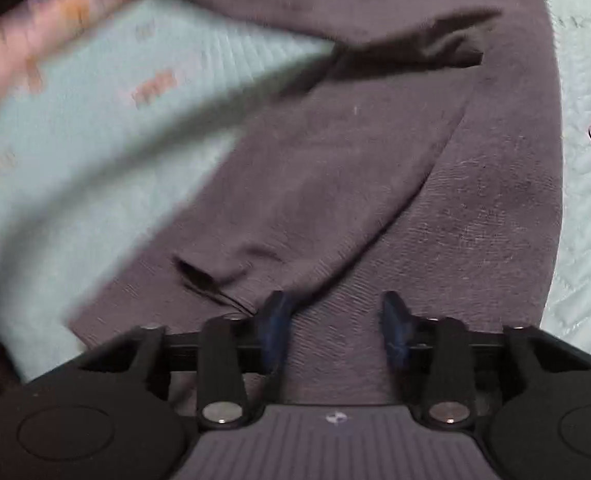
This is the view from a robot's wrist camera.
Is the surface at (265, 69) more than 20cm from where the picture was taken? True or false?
True.
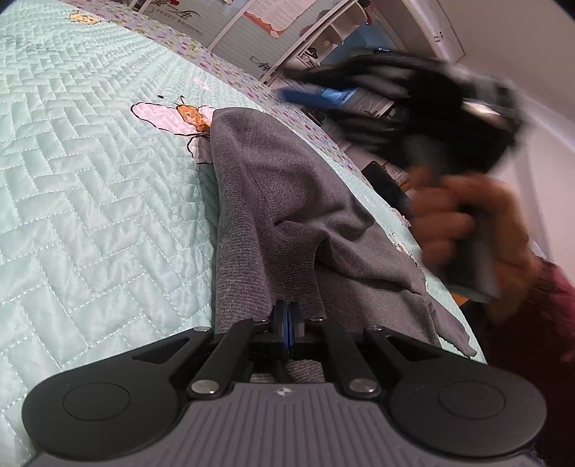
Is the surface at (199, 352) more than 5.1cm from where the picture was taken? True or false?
True.
